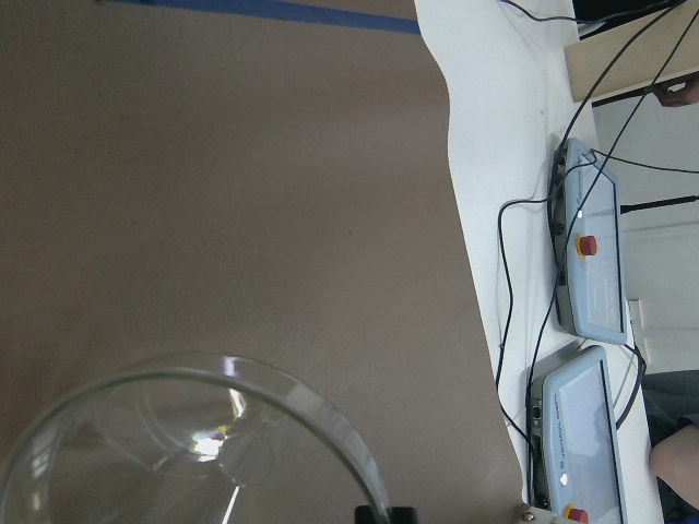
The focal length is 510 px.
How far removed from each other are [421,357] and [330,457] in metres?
0.095

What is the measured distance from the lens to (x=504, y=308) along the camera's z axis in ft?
2.195

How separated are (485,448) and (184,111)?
0.301m

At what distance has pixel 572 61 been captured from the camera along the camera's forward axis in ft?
3.184

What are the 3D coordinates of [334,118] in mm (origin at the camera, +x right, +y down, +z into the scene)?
(-8, -84, 291)

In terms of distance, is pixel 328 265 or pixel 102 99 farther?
pixel 328 265

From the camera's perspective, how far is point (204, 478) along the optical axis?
21.4 centimetres

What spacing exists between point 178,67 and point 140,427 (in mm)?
153

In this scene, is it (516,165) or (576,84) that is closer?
(516,165)

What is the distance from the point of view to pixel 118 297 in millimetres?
195

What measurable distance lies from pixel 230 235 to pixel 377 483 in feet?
0.512

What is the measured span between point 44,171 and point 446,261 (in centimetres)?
25.3

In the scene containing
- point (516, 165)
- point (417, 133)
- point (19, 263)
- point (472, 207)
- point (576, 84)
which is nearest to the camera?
point (19, 263)

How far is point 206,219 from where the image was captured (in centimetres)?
22.6

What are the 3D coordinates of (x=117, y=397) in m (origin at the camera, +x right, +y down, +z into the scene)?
(-0.089, 0.051, 0.195)

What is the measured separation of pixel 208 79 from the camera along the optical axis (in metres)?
0.233

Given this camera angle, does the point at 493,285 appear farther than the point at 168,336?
Yes

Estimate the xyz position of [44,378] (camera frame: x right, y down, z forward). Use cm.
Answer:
(-10.5, 3.9, 17.5)

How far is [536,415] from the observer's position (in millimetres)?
687

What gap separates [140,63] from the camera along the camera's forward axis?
210mm

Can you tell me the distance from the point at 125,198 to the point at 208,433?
0.342 feet

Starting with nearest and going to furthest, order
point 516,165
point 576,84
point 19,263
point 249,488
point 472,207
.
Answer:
point 19,263 < point 249,488 < point 472,207 < point 516,165 < point 576,84

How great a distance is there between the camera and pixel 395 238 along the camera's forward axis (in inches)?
12.62
